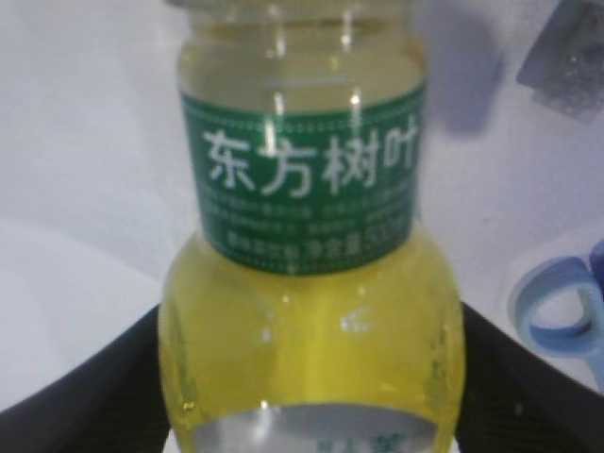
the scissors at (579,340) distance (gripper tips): 0.096 metres
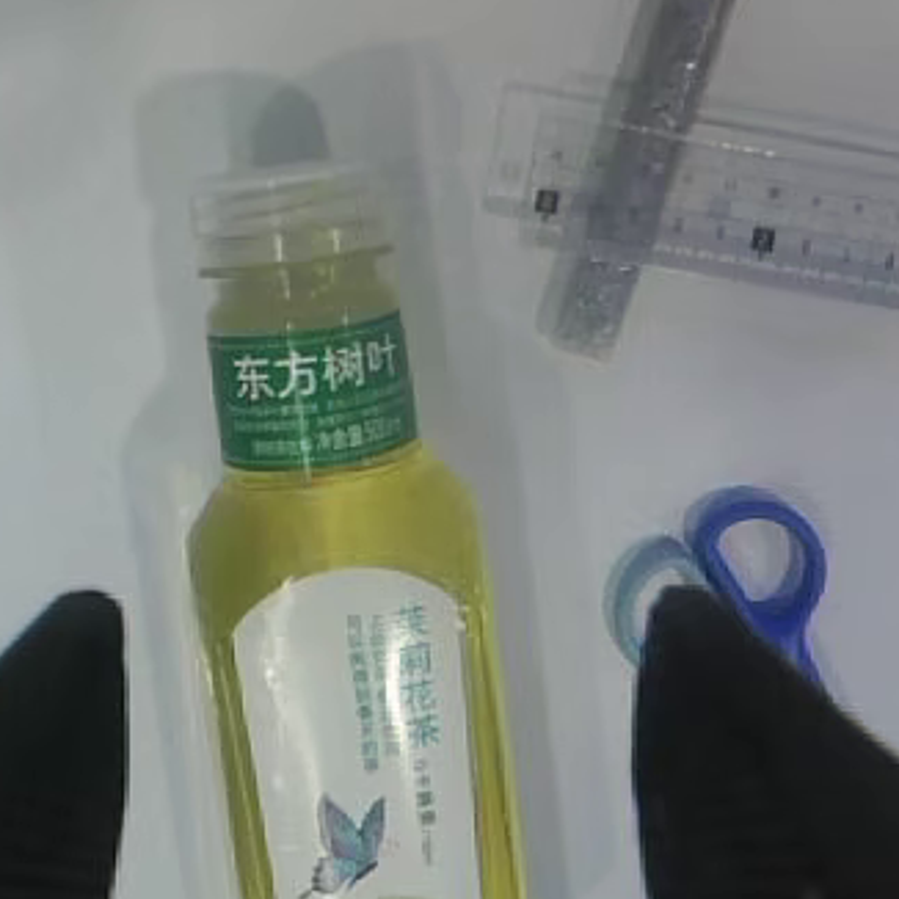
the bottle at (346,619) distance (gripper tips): 0.137 metres
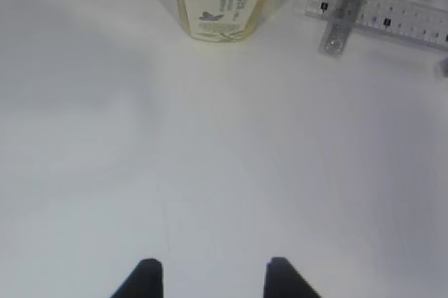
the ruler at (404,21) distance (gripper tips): 0.322 metres
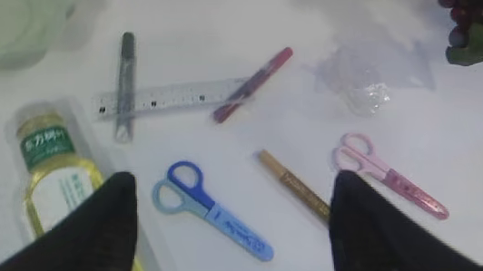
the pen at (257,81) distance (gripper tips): 0.371 metres
